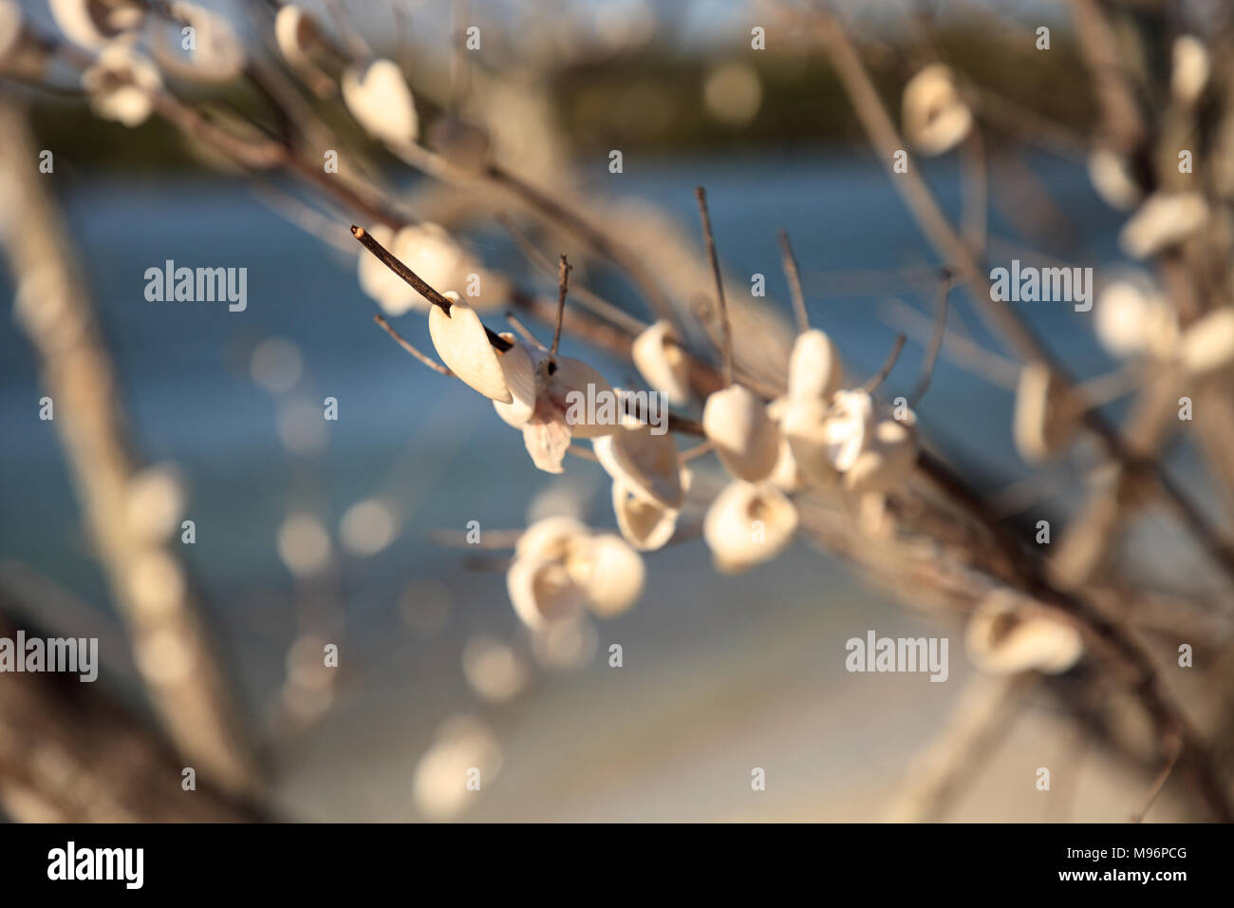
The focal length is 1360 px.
Q: Whats the length of the seashell at (468, 349)
A: 2.1 in
B: 1.1 in
A: B
Q: the white seashell at (1019, 639) how wide
A: 0.9 in
Q: What is the maximum extent of the thin twig at (719, 286)?
A: 0.4 in
B: 0.2 in
C: 2.0 in
D: 0.9 in
A: C
